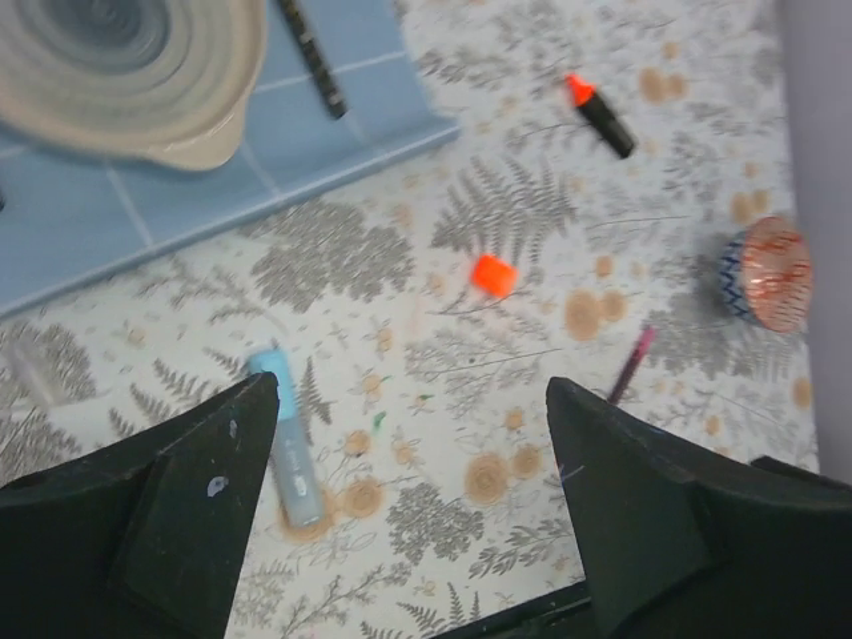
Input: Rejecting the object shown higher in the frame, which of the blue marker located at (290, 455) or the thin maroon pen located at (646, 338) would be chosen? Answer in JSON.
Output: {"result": "the blue marker"}
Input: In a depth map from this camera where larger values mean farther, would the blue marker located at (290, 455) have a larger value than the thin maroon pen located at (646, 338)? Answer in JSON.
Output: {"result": "no"}
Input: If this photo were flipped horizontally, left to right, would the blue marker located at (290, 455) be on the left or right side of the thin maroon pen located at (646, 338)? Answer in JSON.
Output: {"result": "right"}
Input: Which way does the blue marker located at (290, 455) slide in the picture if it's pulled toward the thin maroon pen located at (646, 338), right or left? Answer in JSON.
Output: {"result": "right"}
